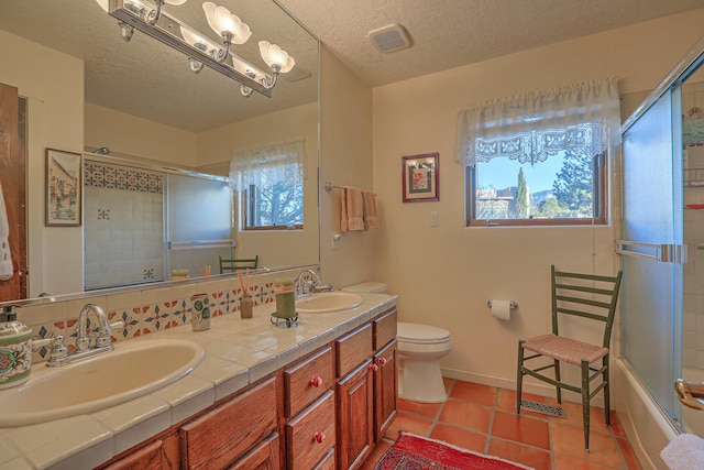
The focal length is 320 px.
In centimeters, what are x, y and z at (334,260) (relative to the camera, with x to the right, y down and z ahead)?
(-12, 18, 232)

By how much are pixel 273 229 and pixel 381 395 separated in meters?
1.06

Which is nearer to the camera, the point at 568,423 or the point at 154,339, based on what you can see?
the point at 154,339

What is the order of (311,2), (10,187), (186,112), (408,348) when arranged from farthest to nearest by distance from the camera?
1. (408,348)
2. (311,2)
3. (186,112)
4. (10,187)

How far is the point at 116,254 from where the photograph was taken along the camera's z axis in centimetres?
115

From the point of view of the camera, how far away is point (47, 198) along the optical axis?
0.98m

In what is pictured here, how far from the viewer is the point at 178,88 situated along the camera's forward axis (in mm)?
1375

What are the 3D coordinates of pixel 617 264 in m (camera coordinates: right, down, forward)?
(1.69, 0.19, 2.05)

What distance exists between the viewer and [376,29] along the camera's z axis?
6.64 feet

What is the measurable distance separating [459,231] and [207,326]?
6.25 feet

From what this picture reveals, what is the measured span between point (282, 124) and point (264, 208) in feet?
1.70

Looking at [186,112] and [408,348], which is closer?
[186,112]

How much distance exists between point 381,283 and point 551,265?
4.09ft

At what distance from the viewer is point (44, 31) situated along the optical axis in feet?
3.18

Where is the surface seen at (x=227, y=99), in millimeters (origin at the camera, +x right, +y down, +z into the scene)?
(-613, -664, 1588)

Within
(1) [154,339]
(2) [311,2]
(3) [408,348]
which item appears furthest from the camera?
(3) [408,348]

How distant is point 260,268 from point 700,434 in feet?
6.96

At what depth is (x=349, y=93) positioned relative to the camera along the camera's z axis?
2512mm

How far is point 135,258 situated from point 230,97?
2.92 ft

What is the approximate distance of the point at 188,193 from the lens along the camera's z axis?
1.41 m

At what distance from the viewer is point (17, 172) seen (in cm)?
92

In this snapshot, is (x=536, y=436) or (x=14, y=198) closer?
(x=14, y=198)

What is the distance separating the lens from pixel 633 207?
187 centimetres
